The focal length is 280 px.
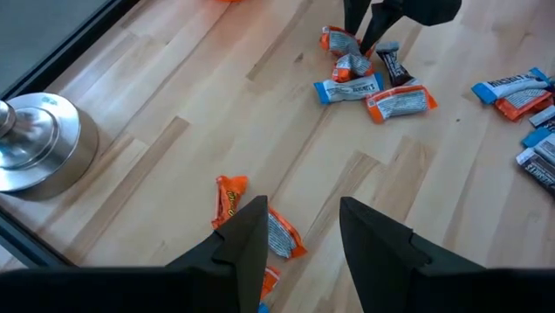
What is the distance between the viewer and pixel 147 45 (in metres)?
0.414

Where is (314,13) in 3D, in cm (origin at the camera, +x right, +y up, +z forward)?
(5.7, 21.8, 43.1)

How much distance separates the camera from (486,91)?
360mm

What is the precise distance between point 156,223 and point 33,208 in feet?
0.491

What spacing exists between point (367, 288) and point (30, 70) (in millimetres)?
488

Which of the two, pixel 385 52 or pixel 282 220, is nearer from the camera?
pixel 282 220

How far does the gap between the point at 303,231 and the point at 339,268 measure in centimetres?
5.4

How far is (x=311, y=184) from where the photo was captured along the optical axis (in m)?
0.332

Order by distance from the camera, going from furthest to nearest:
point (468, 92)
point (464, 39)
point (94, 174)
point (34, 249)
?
point (464, 39) > point (468, 92) > point (94, 174) > point (34, 249)

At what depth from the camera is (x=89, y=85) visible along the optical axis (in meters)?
0.391

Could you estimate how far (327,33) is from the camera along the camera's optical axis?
0.376 m

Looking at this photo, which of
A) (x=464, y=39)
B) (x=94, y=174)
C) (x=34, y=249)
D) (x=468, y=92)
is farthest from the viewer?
(x=464, y=39)

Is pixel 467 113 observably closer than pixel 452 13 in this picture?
No

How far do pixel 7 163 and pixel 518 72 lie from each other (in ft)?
2.096

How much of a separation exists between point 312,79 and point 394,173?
6.39 inches

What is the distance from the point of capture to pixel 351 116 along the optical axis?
14.29 inches

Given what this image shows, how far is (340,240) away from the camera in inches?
12.09

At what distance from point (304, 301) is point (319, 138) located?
0.184 metres

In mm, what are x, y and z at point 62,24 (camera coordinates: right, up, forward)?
(-315, 192, 412)

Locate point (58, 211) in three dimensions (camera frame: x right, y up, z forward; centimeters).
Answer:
(-25.6, -6.4, 32.7)

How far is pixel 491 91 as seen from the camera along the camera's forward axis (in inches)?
14.04

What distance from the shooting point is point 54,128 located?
1.061 ft

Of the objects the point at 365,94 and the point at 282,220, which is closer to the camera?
the point at 282,220
